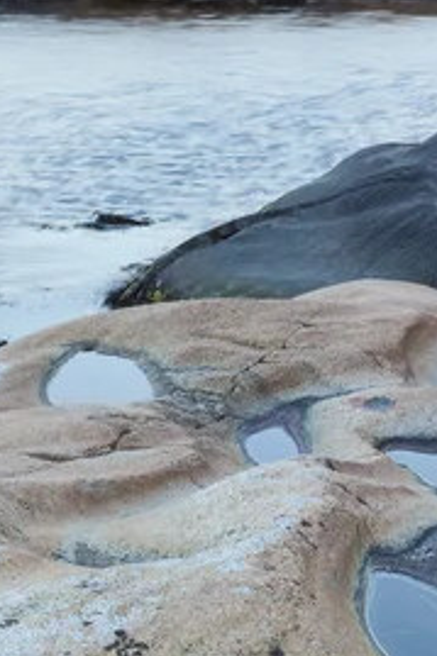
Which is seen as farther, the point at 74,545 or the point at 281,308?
the point at 281,308

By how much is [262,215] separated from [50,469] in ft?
18.0

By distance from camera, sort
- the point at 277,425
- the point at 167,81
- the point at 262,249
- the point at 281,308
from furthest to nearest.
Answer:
1. the point at 167,81
2. the point at 262,249
3. the point at 281,308
4. the point at 277,425

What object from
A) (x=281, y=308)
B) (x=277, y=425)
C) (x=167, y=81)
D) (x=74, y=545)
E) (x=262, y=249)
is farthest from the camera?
(x=167, y=81)

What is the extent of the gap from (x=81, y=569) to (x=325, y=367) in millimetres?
2177

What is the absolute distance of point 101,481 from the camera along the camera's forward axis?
4.60 m

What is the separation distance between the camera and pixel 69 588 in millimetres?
3757

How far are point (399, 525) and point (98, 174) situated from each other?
1004 cm

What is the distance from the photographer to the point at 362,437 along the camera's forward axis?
17.3 ft

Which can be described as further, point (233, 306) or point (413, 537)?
point (233, 306)

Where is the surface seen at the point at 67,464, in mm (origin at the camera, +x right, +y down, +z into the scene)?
(-466, 421, 4789)

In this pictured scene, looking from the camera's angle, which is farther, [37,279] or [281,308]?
[37,279]

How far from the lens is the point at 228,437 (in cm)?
539

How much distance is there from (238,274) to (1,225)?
11.4ft

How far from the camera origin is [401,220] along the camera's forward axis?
30.6 ft

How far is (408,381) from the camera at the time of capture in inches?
232

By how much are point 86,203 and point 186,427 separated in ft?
24.9

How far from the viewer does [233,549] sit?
3869mm

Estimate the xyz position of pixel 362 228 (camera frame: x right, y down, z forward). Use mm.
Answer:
(863, -599, 9402)

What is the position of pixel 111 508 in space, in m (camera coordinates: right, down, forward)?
(-0.31, 0.53, 4.53)

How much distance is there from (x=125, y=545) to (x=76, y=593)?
0.49 meters

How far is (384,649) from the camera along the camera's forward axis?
380 cm

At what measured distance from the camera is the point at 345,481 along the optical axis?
4415 millimetres
